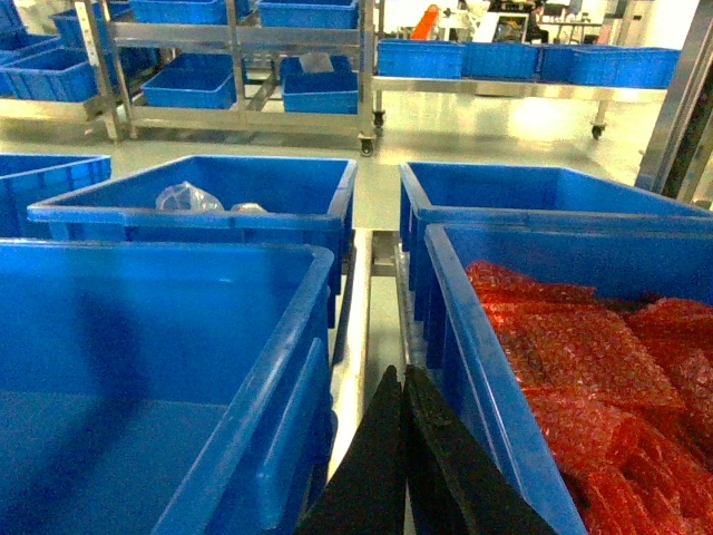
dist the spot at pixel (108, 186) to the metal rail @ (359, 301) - 400 mm
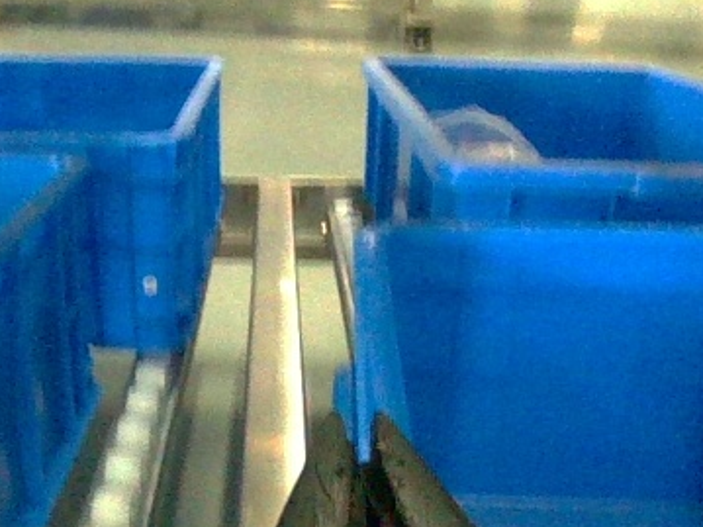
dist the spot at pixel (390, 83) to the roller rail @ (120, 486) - 472 mm
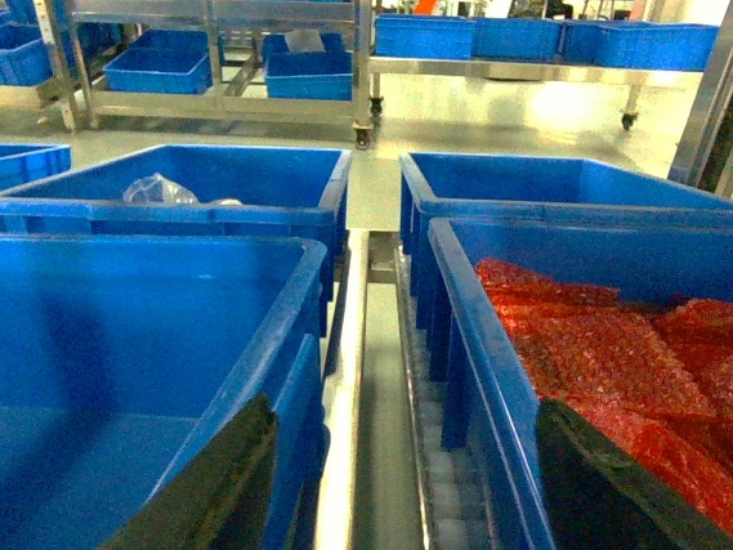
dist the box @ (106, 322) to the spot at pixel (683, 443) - 408 mm
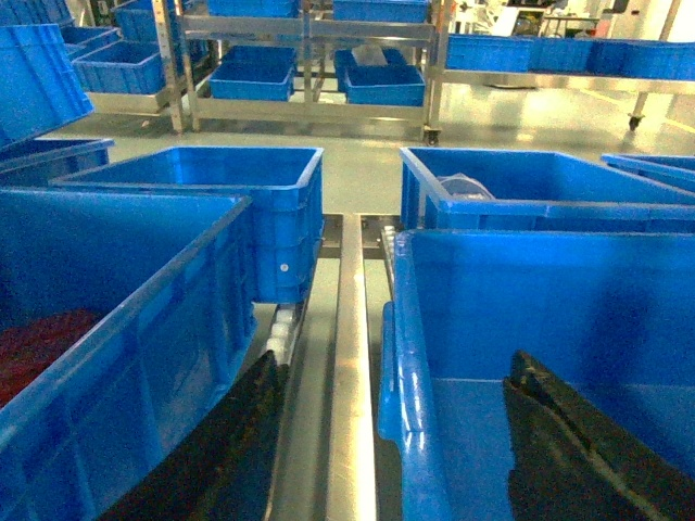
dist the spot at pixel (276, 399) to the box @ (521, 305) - 360 mm
